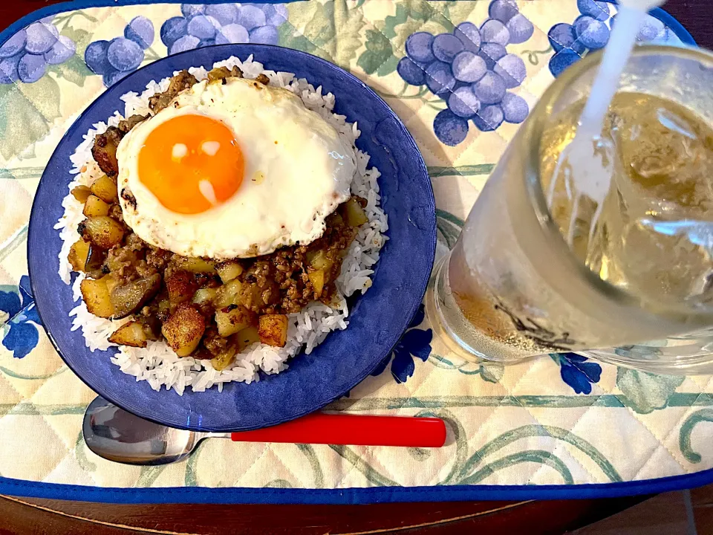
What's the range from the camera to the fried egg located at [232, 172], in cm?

33.7 cm

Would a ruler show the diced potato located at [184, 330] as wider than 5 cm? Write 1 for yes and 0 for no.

0

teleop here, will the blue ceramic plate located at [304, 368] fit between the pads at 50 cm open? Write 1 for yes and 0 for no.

1

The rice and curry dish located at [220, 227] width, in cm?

19.0 cm

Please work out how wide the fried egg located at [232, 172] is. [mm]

129 mm

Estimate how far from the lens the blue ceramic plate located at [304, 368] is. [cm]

35.7 cm

